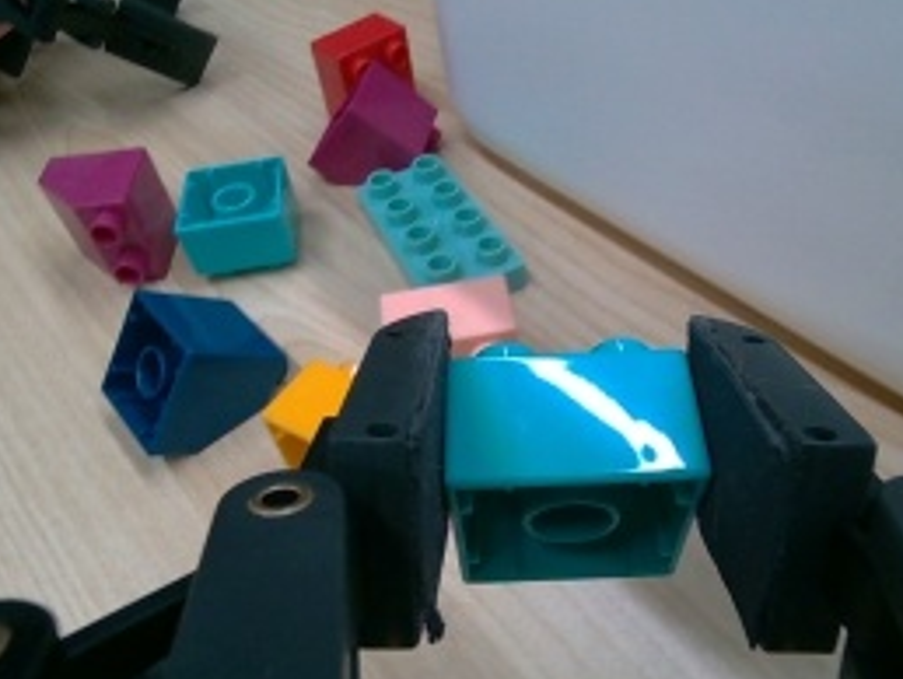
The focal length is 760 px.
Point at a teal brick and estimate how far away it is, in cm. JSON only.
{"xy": [442, 239], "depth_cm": 23.4}
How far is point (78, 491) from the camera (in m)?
0.19
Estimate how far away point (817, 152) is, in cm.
15.9
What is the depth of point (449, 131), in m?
0.29
